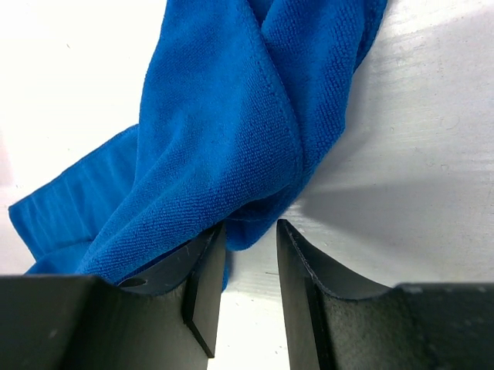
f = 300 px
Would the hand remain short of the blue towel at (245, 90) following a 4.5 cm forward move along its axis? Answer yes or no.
No.
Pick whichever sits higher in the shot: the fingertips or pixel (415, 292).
The fingertips.
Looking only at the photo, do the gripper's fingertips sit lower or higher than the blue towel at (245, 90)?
Lower.
